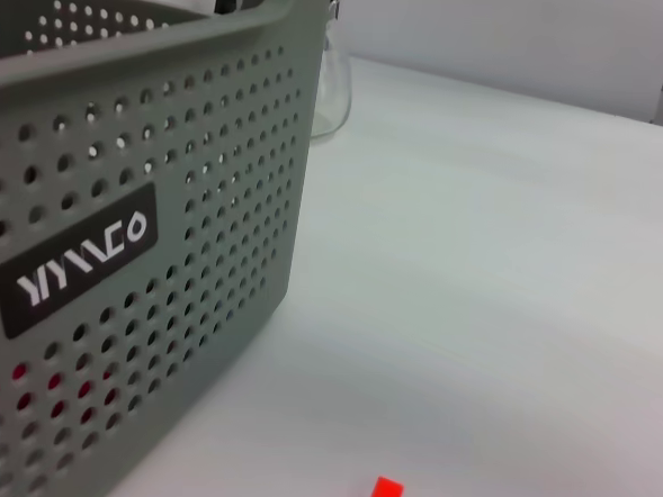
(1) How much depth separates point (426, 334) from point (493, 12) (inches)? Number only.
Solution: 17
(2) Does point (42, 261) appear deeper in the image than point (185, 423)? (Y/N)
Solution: N
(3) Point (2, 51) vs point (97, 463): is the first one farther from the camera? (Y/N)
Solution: Y
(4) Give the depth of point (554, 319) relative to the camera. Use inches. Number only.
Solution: 15
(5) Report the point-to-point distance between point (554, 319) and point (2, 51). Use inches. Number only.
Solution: 14
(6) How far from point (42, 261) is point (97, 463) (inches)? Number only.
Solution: 3
